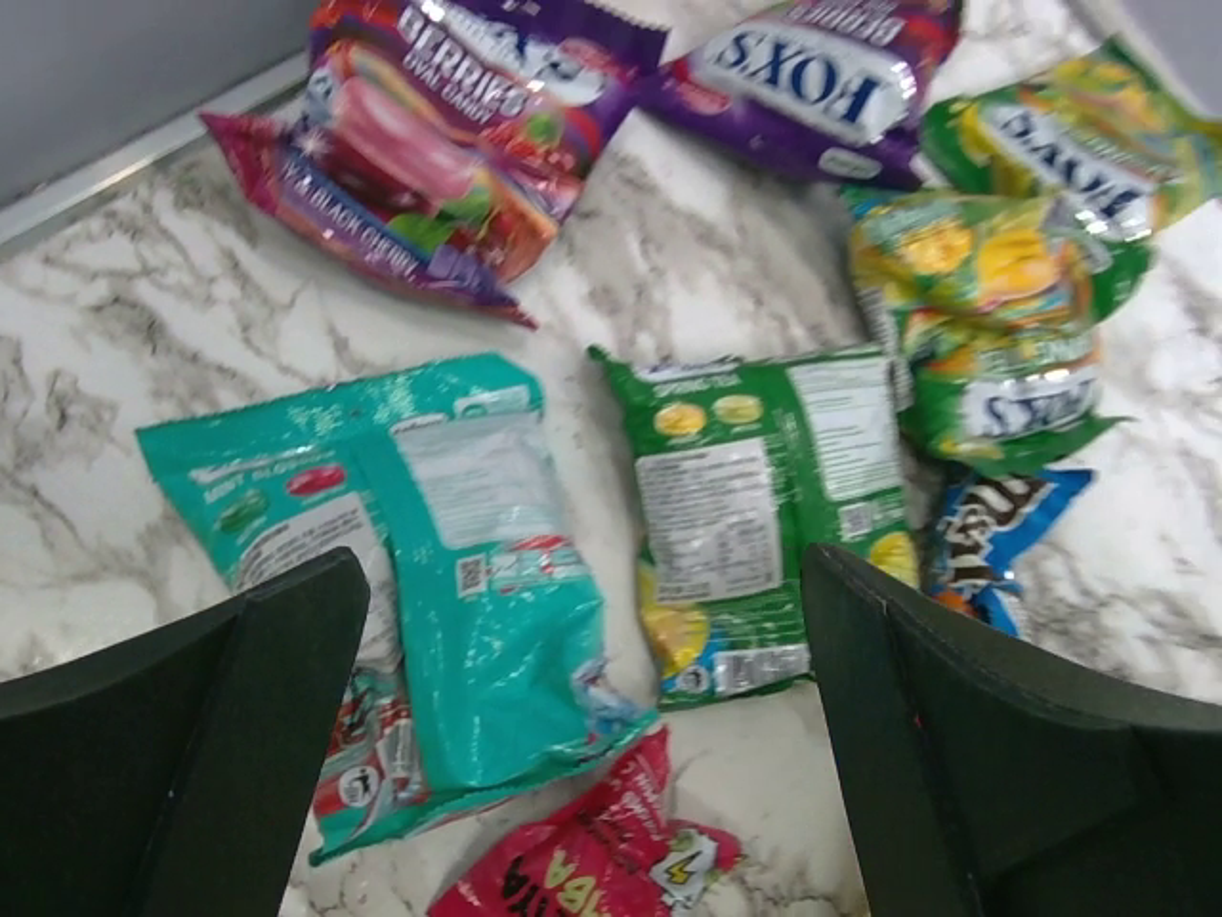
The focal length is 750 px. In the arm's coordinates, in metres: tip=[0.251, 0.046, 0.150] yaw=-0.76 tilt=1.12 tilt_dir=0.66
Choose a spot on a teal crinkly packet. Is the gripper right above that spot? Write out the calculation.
Teal crinkly packet: at (459, 574)
Going straight down, the gripper lands at: (502, 593)
Offset right in the image ≈ -0.013 m
Offset up in the image ≈ 0.005 m
Image right, in the arm's axes = (cos(yaw), sin(yaw)) = (cos(-0.76), sin(-0.76)) = (0.725, -0.689)
Image up, in the arm's axes = (-sin(yaw), cos(yaw)) = (0.689, 0.725)
Move = offset right · image right + offset up · image up = -0.013 · (0.725, -0.689) + 0.005 · (0.689, 0.725) = (-0.006, 0.013) m
New position = tip + move = (0.251, 0.046) + (-0.006, 0.013) = (0.245, 0.059) m
Length of the move = √((-0.006)² + 0.013²) = 0.014 m
Lined up (within 0.02 m)? 0.014 < 0.02, so yes
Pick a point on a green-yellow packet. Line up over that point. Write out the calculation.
Green-yellow packet: at (993, 325)
Going straight down, the gripper lands at: (502, 593)
Offset right in the image ≈ 0.212 m
Offset up in the image ≈ 0.118 m
Image right, in the arm's axes = (cos(yaw), sin(yaw)) = (cos(-0.76), sin(-0.76)) = (0.725, -0.689)
Image up, in the arm's axes = (-sin(yaw), cos(yaw)) = (0.689, 0.725)
Move = offset right · image right + offset up · image up = 0.212 · (0.725, -0.689) + 0.118 · (0.689, 0.725) = (0.235, -0.061) m
New position = tip + move = (0.251, 0.046) + (0.235, -0.061) = (0.486, -0.015) m
Length of the move = √(0.235² + (-0.061)²) = 0.243 m
Lined up before the move (within 0.02 m)? 0.243 ≥ 0.02, so no
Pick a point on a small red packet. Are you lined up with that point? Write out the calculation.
Small red packet: at (592, 860)
Going straight down, the gripper lands at: (502, 593)
Offset right in the image ≈ 0.035 m
Offset up in the image ≈ -0.086 m
Image right, in the arm's axes = (cos(yaw), sin(yaw)) = (cos(-0.76), sin(-0.76)) = (0.725, -0.689)
Image up, in the arm's axes = (-sin(yaw), cos(yaw)) = (0.689, 0.725)
Move = offset right · image right + offset up · image up = 0.035 · (0.725, -0.689) + (-0.086) · (0.689, 0.725) = (-0.034, -0.086) m
New position = tip + move = (0.251, 0.046) + (-0.034, -0.086) = (0.217, -0.040) m
Length of the move = √((-0.034)² + (-0.086)²) = 0.092 m
Lined up (within 0.02 m)? 0.092 ≥ 0.02, so no
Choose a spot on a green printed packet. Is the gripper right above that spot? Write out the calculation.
Green printed packet: at (755, 507)
Going straight down, the gripper lands at: (502, 593)
Offset right in the image ≈ 0.094 m
Offset up in the image ≈ 0.033 m
Image right, in the arm's axes = (cos(yaw), sin(yaw)) = (cos(-0.76), sin(-0.76)) = (0.725, -0.689)
Image up, in the arm's axes = (-sin(yaw), cos(yaw)) = (0.689, 0.725)
Move = offset right · image right + offset up · image up = 0.094 · (0.725, -0.689) + 0.033 · (0.689, 0.725) = (0.091, -0.041) m
New position = tip + move = (0.251, 0.046) + (0.091, -0.041) = (0.342, 0.005) m
Length of the move = √(0.091² + (-0.041)²) = 0.100 m
Lined up (within 0.02 m)? 0.100 ≥ 0.02, so no
